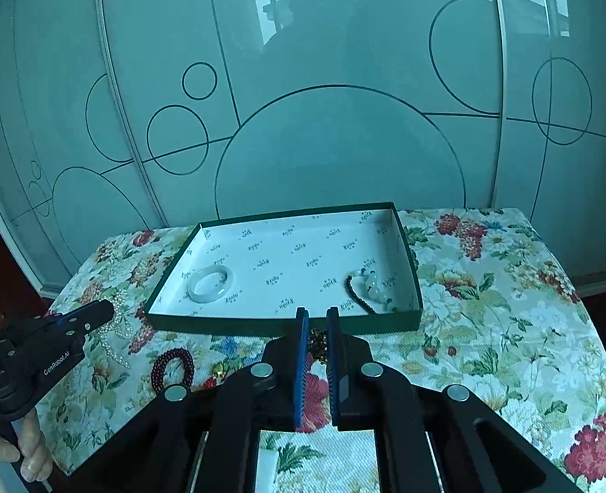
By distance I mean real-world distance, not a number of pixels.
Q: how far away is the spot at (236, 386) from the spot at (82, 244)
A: 1001 mm
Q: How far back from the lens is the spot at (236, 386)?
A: 71 mm
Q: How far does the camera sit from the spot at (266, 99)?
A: 412 mm
